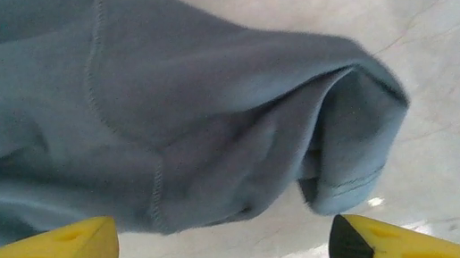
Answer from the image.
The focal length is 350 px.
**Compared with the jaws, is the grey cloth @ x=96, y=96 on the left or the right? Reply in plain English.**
The lateral correction needed for the grey cloth @ x=96, y=96 is to the left.

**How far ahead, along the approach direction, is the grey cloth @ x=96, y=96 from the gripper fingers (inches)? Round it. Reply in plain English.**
The forward distance from the fingertips along the tool axis to the grey cloth @ x=96, y=96 is 4in.

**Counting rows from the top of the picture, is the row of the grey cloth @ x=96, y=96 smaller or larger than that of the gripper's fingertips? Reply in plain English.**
The row number is smaller for the grey cloth @ x=96, y=96.

